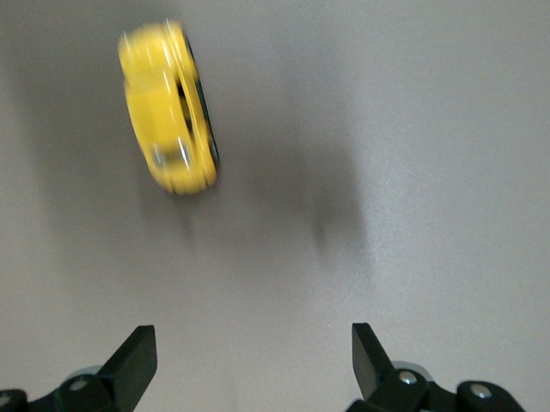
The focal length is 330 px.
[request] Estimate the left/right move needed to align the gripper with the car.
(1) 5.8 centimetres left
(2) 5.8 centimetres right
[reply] (1) 5.8 centimetres left
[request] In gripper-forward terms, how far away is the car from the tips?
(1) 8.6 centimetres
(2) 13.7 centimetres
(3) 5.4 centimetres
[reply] (3) 5.4 centimetres
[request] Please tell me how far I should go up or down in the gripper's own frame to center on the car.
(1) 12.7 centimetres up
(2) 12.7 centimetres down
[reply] (1) 12.7 centimetres up
